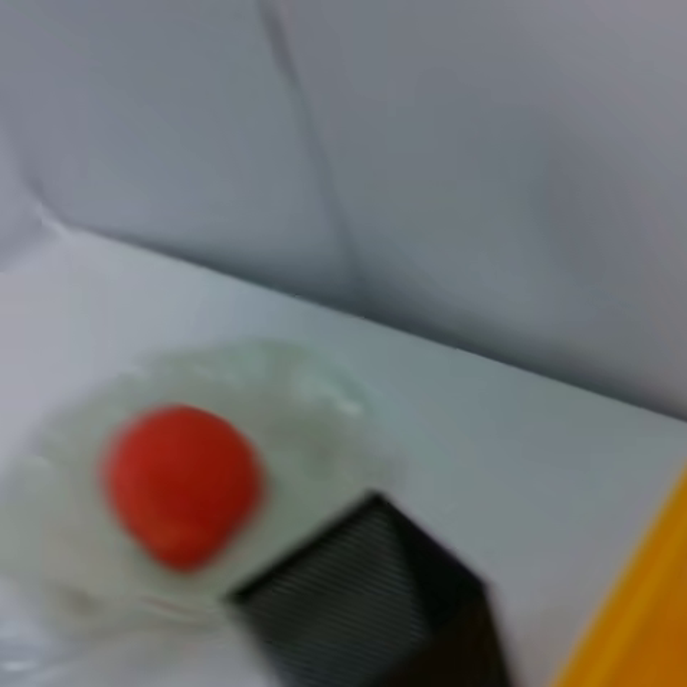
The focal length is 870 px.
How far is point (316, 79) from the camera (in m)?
0.575
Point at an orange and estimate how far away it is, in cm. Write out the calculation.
Pixel: (183, 484)
Edge pixels: (128, 426), (234, 532)
Span in the image = sqrt((234 - 128)^2 + (532 - 426)^2) = 150 px
True span ≈ 8.5 cm
Depth = focal length * true span / span in the image = 870 * 8.5 / 150 = 49.3 cm
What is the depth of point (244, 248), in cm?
74.9
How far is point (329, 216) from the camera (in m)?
0.653
